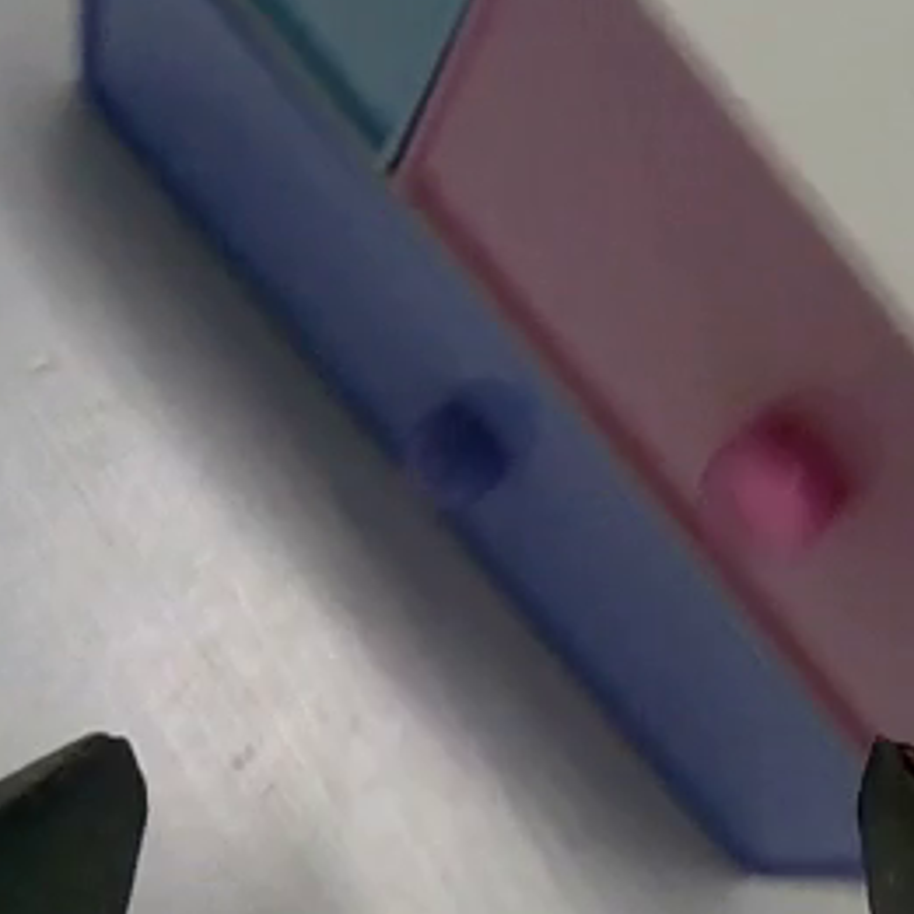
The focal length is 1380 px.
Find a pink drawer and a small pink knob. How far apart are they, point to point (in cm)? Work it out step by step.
Pink drawer: at (579, 173), depth ~ 17.8 cm
Small pink knob: at (775, 481), depth ~ 18.1 cm
Offset in the image plane ~ 4.7 cm
Depth offset = 18.1 - 17.8 = 0.3 cm
Distance = sqrt(offset in the image plane**2 + depth offset**2) = sqrt(4.7**2 + 0.3**2) = 4.7 cm
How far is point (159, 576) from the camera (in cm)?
27.6
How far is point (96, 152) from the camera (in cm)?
28.7
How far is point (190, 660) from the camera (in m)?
0.276
